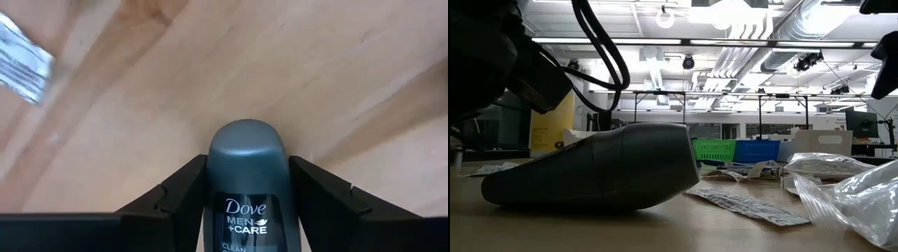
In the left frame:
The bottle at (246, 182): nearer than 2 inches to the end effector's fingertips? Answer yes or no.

Yes

